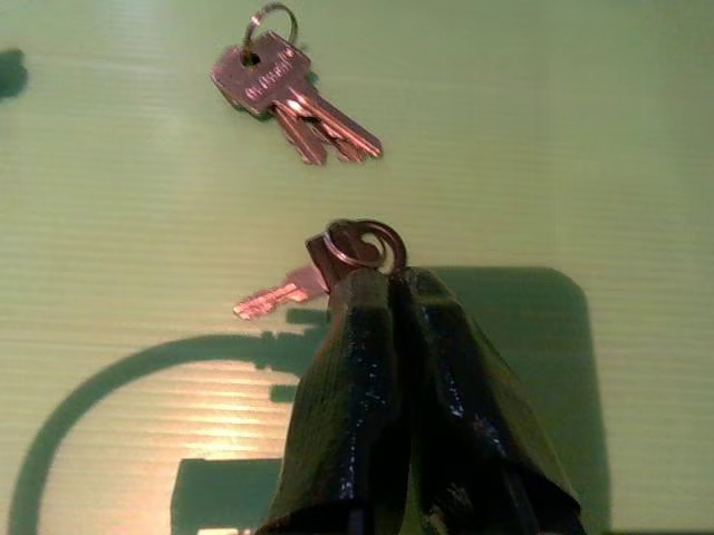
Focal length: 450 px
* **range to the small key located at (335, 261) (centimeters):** 11
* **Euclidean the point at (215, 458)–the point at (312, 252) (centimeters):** 5
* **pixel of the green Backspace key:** Not in this picture
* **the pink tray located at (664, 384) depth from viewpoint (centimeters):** Pink tray not visible
